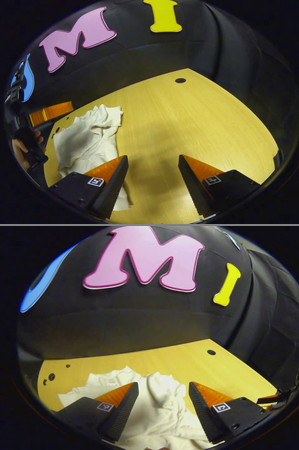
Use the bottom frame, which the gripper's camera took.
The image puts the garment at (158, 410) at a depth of 8.6 inches.
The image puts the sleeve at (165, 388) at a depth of 11.6 inches.
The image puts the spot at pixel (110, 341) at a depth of 14.6 inches.
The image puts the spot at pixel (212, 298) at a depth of 14.1 inches.
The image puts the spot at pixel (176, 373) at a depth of 14.4 inches.
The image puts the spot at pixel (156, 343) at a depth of 17.9 inches.
